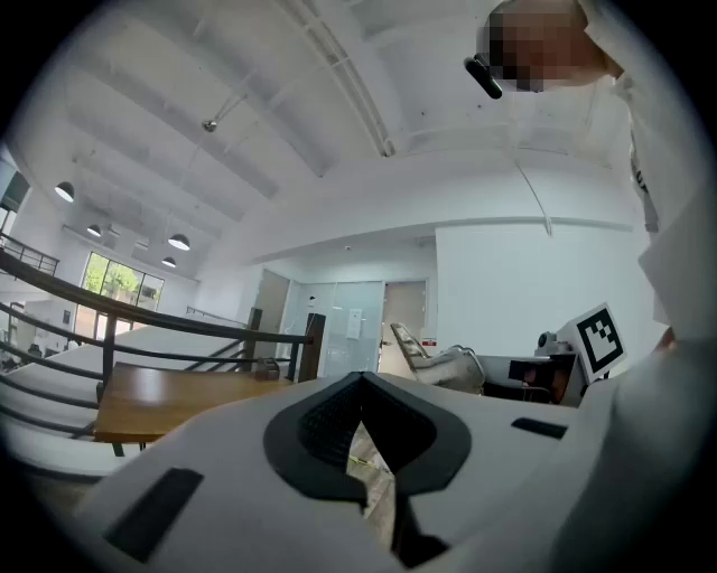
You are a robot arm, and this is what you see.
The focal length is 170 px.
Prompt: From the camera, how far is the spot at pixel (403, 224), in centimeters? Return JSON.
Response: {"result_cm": 158.6}

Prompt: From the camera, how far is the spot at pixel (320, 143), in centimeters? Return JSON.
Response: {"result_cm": 214.3}

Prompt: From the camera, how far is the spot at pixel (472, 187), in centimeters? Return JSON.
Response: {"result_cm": 135.3}

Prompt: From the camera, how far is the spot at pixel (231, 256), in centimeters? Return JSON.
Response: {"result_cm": 347.4}

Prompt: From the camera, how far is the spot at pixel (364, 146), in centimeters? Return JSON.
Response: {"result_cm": 210.8}

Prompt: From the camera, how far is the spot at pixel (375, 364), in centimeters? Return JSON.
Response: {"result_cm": 341.7}

